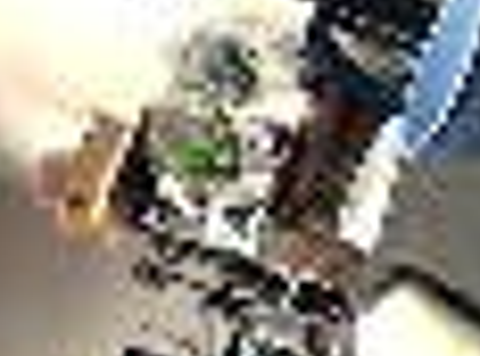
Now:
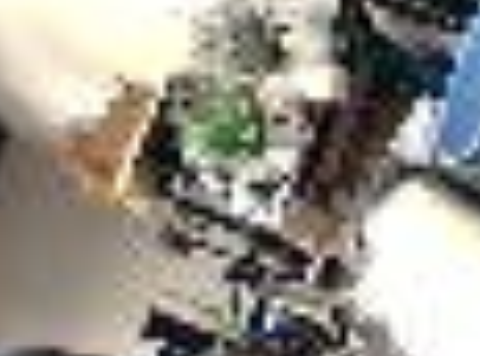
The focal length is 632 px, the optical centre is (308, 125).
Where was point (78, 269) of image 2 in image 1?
[52, 305]
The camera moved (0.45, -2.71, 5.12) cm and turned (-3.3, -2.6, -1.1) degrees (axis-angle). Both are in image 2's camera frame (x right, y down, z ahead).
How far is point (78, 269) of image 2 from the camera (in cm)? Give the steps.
Match in image 1: (52, 305)
Lens distortion: too large to triangulate
Estimated depth: about 579.0 cm
